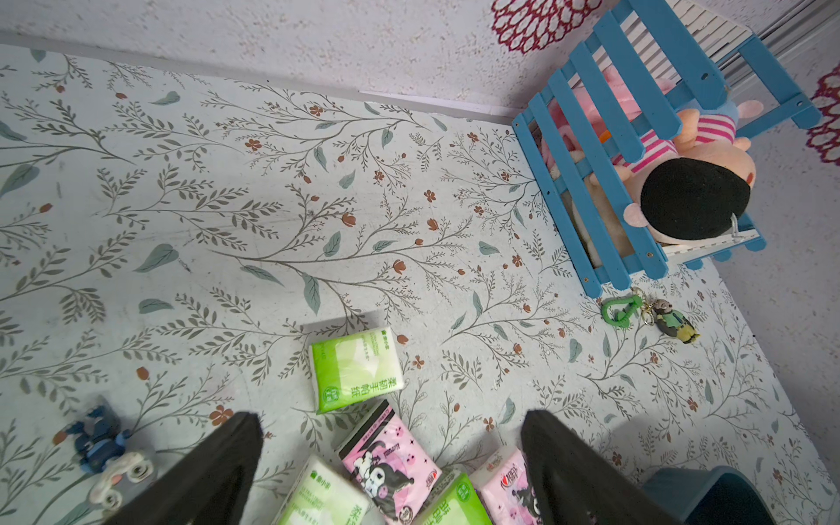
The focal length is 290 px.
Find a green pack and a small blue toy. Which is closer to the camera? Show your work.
Green pack: at (357, 368), depth ≈ 25.4 cm
Small blue toy: at (98, 435), depth ≈ 19.2 cm
Compare the depths: 19.2 < 25.4
Answer: small blue toy
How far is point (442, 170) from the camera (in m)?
0.414
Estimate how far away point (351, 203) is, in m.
0.344
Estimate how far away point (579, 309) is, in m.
0.406
